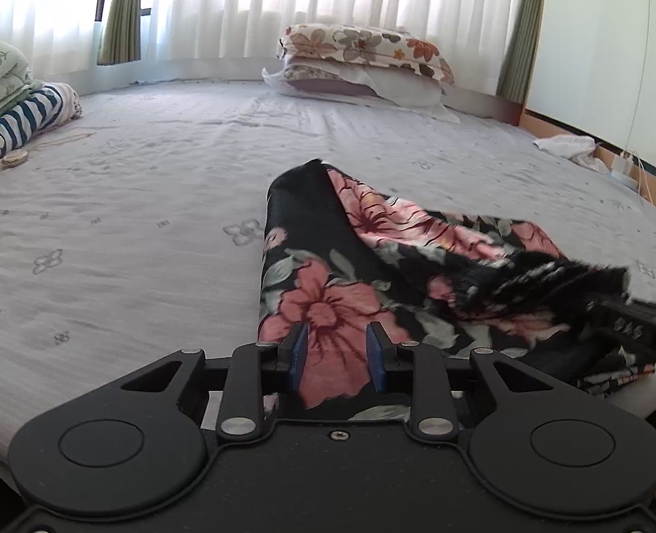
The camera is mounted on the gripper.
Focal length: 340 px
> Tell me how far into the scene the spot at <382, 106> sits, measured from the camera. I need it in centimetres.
That's 124.2 centimetres.
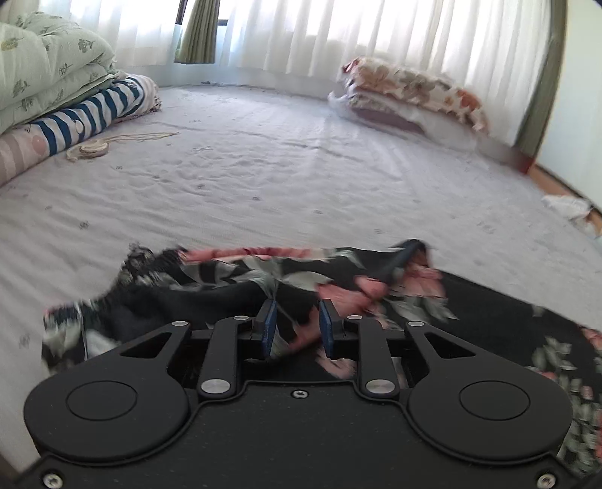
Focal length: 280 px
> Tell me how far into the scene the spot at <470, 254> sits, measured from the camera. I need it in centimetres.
That's 38.7 centimetres.
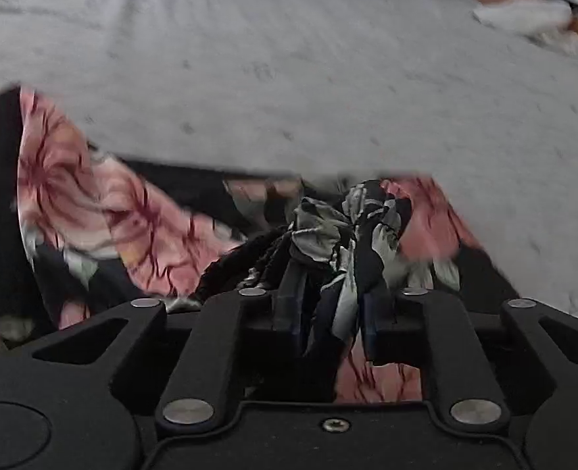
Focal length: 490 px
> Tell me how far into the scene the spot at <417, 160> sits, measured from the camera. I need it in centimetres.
That's 44.9 centimetres.
